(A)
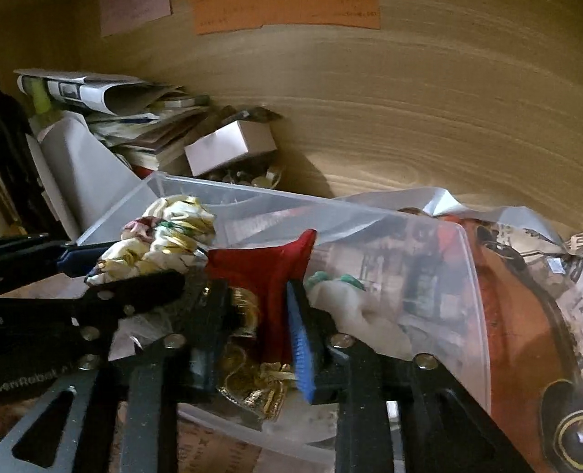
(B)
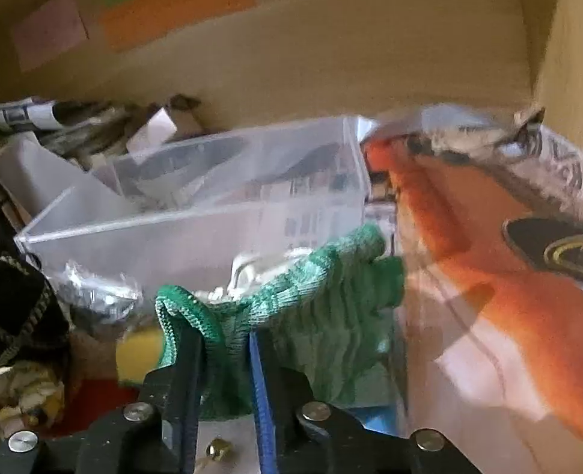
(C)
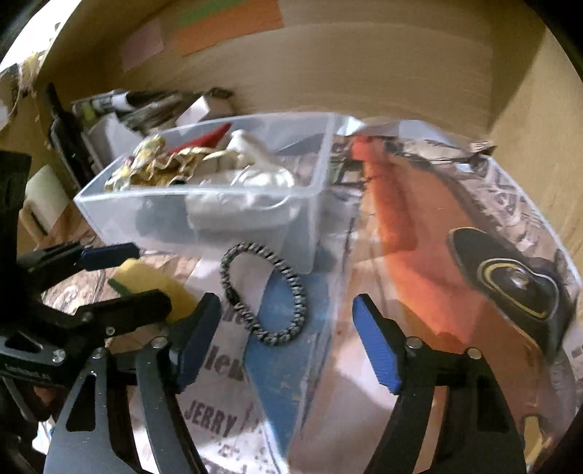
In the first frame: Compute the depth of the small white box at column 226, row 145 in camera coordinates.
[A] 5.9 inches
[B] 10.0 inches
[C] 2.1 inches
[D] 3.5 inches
B
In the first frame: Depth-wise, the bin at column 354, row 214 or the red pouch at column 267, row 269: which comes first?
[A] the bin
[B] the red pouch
B
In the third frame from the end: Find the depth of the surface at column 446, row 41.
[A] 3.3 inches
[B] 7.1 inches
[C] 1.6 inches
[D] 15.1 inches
B
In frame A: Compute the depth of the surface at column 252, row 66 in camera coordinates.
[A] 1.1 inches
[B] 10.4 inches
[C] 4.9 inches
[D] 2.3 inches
B
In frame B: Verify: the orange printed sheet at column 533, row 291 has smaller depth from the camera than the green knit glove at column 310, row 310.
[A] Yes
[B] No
B
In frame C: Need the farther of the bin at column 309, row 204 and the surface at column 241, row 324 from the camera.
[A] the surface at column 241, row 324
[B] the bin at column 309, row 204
A
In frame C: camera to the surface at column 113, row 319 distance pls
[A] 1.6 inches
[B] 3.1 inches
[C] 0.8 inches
B
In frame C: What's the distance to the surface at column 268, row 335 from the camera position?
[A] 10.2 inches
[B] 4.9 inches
B
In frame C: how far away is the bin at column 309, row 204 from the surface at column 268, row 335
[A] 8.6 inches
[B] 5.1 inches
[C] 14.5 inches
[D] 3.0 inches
D
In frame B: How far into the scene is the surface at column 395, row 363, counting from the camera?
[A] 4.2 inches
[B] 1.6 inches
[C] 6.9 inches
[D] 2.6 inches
C
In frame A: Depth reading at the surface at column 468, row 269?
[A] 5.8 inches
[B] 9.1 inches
A
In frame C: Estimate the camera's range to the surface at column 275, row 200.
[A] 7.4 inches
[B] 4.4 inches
B
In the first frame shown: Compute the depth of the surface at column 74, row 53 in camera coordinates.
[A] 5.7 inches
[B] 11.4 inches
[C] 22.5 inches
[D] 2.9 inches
B
